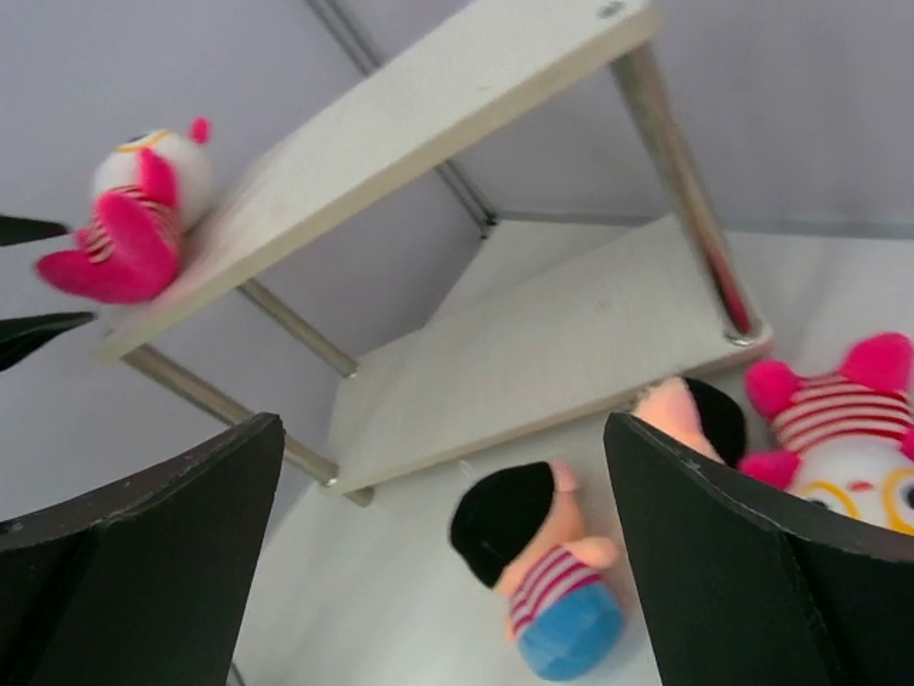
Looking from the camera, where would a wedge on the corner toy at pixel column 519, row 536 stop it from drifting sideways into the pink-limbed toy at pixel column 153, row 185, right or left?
left
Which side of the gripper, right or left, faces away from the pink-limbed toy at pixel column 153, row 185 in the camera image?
right
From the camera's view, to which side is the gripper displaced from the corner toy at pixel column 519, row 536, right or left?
left
